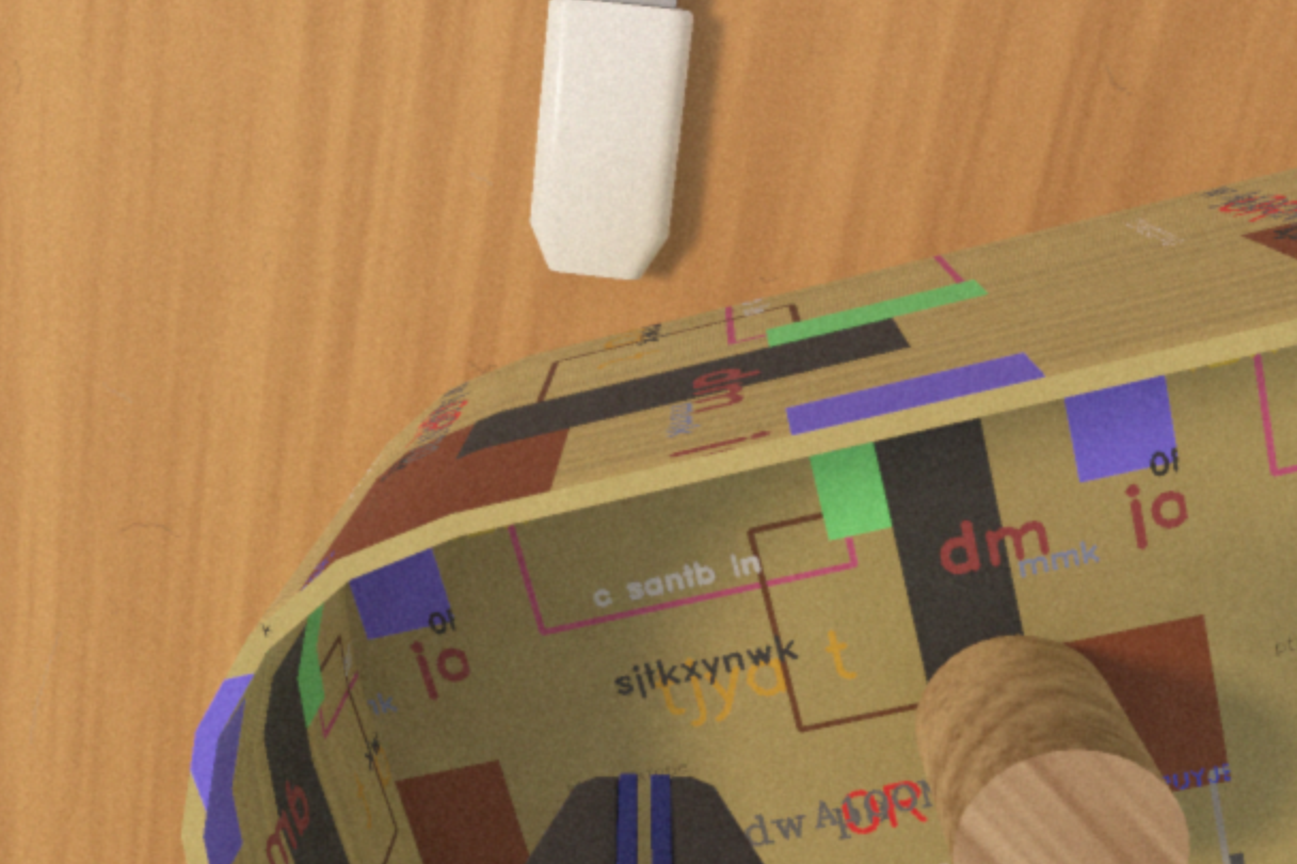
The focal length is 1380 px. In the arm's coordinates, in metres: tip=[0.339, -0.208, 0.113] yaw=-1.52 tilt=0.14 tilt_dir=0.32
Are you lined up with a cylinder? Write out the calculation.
Cylinder: pixel (1046, 788)
Where the gripper would land: (669, 442)
Error right in the image ≈ 0.047 m
Error up in the image ≈ -0.034 m
Image right, in the arm's axes = (cos(yaw), sin(yaw)) = (cos(-1.52), sin(-1.52)) = (0.051, -0.999)
Image up, in the arm's axes = (-sin(yaw), cos(yaw)) = (0.999, 0.051)
Move = error right × image right + error up × image up = 0.047 × (0.051, -0.999) + (-0.034) × (0.999, 0.051) = (-0.032, -0.049) m
Goal = tip + move = (0.339, -0.208) + (-0.032, -0.049) = (0.307, -0.257) m
Distance to move = √((-0.032)² + (-0.049)²) = 0.059 m
Lined up (within 0.02 m)? 0.059 ≥ 0.02, so no
